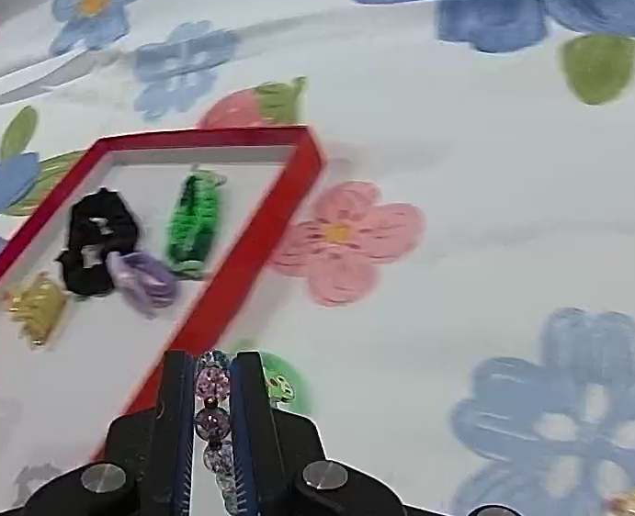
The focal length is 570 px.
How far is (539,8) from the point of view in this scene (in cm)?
35.0

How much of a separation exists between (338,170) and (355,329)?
112mm

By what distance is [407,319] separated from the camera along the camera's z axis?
256mm

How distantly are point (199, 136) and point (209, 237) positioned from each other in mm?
89

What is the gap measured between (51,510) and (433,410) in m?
0.18

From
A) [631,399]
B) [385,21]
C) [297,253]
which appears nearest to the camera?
[631,399]

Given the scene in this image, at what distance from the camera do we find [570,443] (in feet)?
0.64

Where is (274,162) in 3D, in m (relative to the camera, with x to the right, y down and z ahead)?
(-0.027, -0.062, 0.362)

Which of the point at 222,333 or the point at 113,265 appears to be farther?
the point at 113,265

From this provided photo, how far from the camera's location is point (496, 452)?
204 mm

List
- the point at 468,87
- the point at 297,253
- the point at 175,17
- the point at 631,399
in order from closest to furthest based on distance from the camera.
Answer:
the point at 631,399 → the point at 297,253 → the point at 468,87 → the point at 175,17

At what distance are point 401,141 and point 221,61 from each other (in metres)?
0.20

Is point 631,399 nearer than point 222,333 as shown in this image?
Yes

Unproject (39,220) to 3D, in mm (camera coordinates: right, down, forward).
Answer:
(-213, -27, 400)

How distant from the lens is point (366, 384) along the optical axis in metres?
0.24

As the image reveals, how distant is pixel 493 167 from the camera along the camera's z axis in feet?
0.95

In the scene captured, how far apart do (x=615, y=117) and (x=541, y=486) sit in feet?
0.66

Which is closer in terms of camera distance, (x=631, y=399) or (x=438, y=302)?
(x=631, y=399)

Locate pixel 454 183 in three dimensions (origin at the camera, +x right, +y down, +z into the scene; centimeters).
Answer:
(7.4, -3.8, 29.4)

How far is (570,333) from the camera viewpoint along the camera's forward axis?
8.73 inches

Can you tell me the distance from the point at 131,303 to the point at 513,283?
0.21 meters

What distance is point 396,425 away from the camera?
22.5 centimetres

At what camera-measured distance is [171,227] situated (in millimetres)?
347
